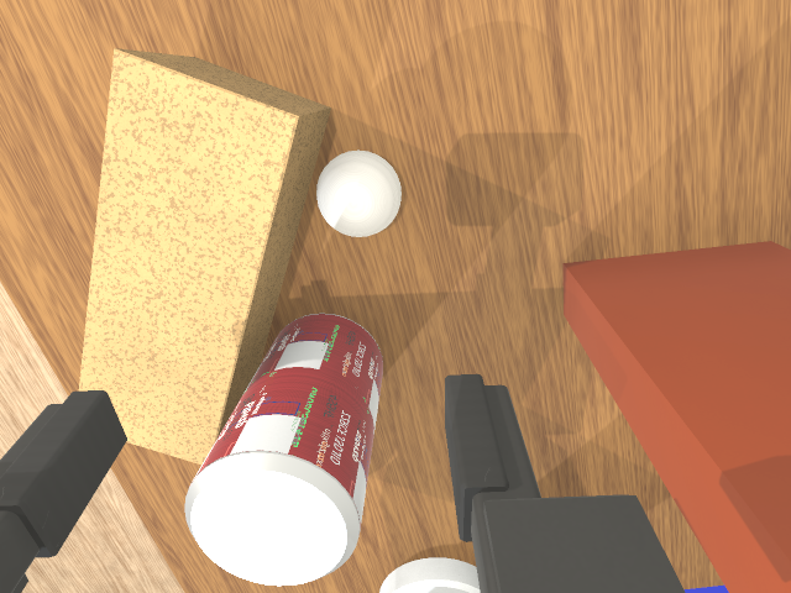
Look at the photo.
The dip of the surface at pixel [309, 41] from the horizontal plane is 0°.
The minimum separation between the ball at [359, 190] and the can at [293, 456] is 5.3 cm.
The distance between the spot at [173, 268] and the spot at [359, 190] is 8.3 cm.
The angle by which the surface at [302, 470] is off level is 45°.
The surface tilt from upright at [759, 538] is 0°.
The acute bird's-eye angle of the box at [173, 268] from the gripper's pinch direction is 68°.
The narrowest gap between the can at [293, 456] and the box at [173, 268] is 0.5 cm.
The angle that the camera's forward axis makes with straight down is 23°.
